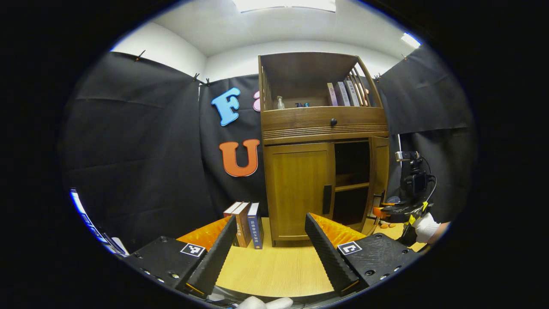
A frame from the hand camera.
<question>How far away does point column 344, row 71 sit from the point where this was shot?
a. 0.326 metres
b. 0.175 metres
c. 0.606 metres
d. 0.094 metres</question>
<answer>c. 0.606 metres</answer>
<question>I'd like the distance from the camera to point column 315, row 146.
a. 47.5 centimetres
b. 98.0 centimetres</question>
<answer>a. 47.5 centimetres</answer>
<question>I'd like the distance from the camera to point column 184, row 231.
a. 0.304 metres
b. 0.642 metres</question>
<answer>b. 0.642 metres</answer>
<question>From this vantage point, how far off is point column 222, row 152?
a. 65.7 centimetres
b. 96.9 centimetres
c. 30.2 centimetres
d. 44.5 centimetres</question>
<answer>b. 96.9 centimetres</answer>
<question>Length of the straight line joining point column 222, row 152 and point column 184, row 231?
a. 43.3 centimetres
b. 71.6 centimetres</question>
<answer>b. 71.6 centimetres</answer>
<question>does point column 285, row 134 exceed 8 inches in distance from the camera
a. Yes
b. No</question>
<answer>a. Yes</answer>
